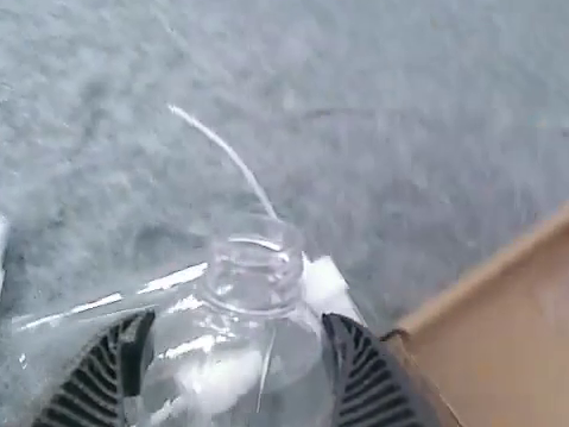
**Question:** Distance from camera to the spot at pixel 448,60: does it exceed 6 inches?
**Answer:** yes

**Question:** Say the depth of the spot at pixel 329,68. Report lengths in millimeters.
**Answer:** Depth: 317 millimeters.

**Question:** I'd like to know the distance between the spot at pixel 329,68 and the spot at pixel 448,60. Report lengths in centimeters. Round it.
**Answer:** roughly 8 centimeters

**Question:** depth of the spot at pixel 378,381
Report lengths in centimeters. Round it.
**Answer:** I'd estimate 11 centimeters.

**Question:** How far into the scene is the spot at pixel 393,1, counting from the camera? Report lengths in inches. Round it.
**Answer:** Looks like 14 inches.

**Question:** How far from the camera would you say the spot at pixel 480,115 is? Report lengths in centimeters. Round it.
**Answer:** Roughly 32 centimeters.

